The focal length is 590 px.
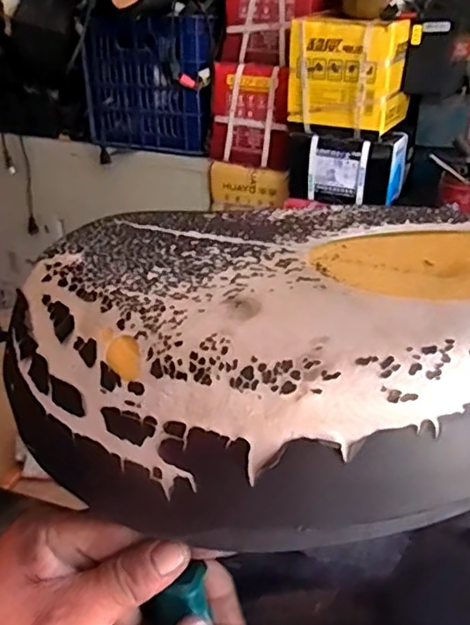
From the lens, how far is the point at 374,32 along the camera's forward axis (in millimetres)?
1011

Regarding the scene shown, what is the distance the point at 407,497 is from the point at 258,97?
1.134 m

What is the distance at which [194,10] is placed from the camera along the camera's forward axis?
1248mm

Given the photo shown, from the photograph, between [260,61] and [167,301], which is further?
[260,61]

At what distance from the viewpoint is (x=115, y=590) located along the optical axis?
0.263 meters

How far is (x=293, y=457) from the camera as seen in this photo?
21.0cm

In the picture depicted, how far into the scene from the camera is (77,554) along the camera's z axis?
27.3 cm

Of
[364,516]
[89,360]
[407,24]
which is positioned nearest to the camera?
[364,516]

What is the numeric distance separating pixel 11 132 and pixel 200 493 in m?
1.595

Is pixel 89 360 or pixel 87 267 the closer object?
pixel 89 360

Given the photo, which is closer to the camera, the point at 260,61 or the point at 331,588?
the point at 331,588

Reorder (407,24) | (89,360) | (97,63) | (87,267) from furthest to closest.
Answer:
(97,63)
(407,24)
(87,267)
(89,360)

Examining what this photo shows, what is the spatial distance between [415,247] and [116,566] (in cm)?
21.4

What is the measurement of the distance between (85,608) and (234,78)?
3.848 feet

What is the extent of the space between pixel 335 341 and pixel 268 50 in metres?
1.152

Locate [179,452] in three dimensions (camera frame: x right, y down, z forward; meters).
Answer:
(-0.022, 0.054, 0.225)

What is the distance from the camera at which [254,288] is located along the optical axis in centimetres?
25.4

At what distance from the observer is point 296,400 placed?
0.203 m

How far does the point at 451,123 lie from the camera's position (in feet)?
3.909

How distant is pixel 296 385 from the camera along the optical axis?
203mm

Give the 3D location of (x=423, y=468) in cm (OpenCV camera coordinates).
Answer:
(6.9, 5.7, 21.1)

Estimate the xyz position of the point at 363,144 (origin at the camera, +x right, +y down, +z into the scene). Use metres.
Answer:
(0.241, -0.316, 1.111)

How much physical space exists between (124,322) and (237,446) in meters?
0.073
